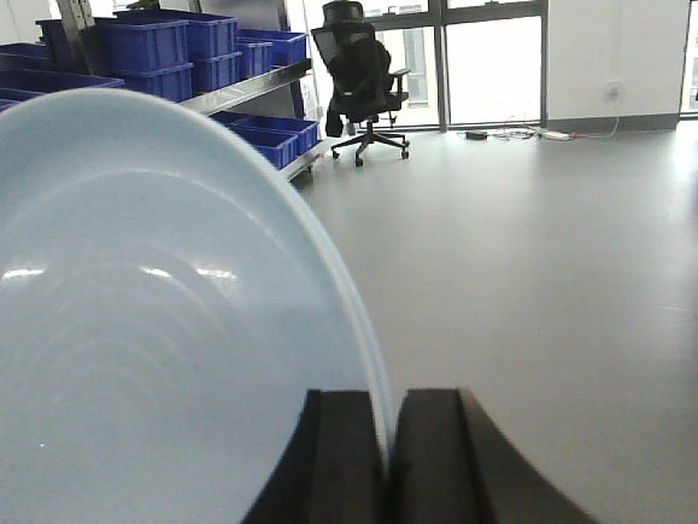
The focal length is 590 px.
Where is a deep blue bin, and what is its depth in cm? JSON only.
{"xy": [135, 45], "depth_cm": 212.0}
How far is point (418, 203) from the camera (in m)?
3.419
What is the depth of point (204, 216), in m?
0.170
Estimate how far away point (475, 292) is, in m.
2.360
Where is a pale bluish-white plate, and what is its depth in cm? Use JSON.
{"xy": [177, 295], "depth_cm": 17.6}
